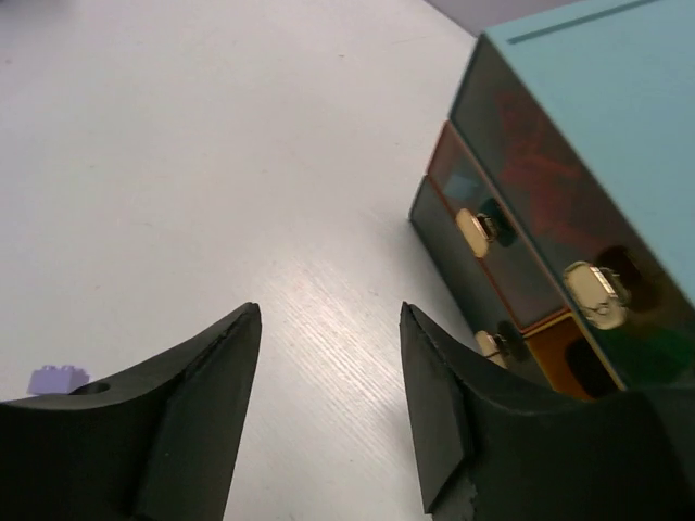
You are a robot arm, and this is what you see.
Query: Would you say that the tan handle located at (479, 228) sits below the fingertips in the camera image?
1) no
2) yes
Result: 1
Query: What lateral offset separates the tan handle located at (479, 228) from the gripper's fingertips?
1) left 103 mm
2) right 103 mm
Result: 2
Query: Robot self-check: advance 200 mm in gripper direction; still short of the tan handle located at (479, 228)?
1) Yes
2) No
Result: 2
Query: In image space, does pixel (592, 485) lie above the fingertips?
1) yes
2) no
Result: 2
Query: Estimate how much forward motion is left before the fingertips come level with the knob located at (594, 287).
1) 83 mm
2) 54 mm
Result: 2
